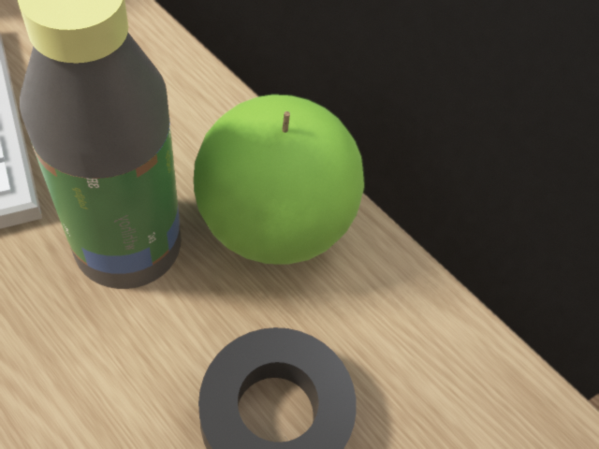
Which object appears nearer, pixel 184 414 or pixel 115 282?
pixel 184 414

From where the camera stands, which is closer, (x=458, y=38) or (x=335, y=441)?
(x=335, y=441)

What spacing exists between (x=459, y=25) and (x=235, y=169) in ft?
1.704

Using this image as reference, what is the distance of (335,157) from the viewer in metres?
0.282

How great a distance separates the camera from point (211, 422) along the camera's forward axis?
26.5 centimetres

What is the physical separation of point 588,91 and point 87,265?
520mm

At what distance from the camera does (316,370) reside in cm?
28.0

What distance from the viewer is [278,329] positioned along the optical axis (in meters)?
0.288

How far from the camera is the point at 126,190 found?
249 mm

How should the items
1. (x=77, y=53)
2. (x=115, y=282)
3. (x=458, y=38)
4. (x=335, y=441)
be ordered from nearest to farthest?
(x=77, y=53) → (x=335, y=441) → (x=115, y=282) → (x=458, y=38)

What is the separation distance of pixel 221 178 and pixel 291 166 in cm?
2.9

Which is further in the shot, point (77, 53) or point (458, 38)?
point (458, 38)

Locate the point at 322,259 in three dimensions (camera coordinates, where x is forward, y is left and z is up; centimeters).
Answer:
(33.0, -1.1, -1.7)

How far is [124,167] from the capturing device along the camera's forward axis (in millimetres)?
239

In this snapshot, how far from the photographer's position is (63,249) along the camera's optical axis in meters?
0.319

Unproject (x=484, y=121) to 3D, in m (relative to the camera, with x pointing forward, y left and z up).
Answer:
(0.770, -0.206, 0.115)

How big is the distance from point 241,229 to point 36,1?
0.388 ft

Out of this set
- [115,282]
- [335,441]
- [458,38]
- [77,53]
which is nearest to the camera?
[77,53]

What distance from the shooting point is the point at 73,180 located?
0.241m

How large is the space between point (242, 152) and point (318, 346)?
3.36 inches

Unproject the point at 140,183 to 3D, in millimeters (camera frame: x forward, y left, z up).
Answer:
(251, 58, 15)

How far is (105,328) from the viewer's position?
0.987ft

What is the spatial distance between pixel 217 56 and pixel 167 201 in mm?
931
